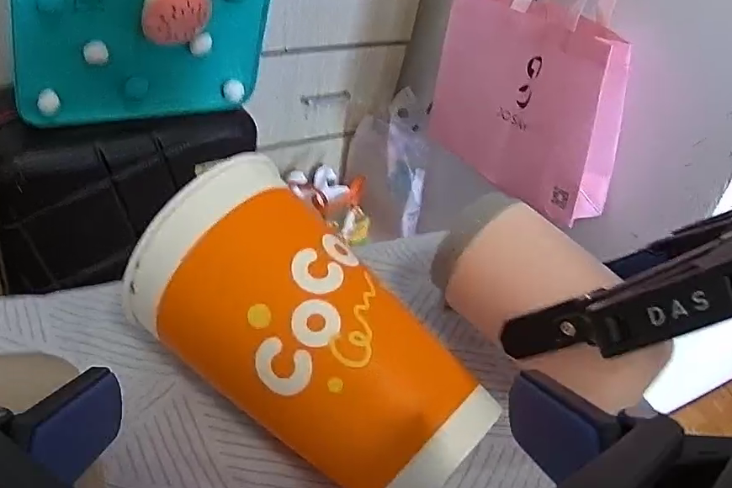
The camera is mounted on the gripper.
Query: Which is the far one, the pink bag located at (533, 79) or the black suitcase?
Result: The pink bag.
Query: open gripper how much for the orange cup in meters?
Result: Approx. 0.068 m.
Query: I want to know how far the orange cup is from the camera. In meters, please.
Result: Approx. 0.216 m.
